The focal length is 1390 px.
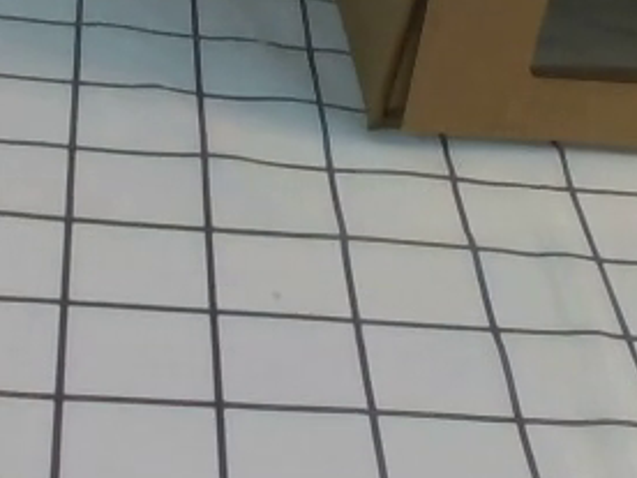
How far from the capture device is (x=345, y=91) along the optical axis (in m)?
0.559

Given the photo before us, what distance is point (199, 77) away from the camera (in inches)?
21.55

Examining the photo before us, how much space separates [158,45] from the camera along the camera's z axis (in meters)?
0.558

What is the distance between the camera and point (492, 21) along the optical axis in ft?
1.674

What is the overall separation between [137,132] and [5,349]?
11.8cm

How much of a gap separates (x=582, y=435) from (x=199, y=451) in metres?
0.123

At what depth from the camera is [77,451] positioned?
402 mm

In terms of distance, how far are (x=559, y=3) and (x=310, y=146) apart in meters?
0.107

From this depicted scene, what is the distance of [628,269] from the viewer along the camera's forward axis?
20.07 inches

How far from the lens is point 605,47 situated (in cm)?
53.1

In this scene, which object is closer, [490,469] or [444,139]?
[490,469]

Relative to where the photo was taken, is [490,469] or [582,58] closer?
[490,469]

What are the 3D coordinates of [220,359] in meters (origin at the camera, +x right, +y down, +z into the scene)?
(-0.031, 0.038, 0.439)

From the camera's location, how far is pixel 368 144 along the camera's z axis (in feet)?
1.758

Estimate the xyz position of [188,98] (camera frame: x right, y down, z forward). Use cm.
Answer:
(-5.0, -5.4, 53.6)

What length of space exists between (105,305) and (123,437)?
0.176 ft

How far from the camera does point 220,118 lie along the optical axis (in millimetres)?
530

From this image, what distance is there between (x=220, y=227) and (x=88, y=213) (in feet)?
0.149

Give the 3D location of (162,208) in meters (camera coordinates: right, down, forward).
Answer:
(-0.054, -0.010, 0.486)

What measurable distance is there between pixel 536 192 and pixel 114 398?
194 mm
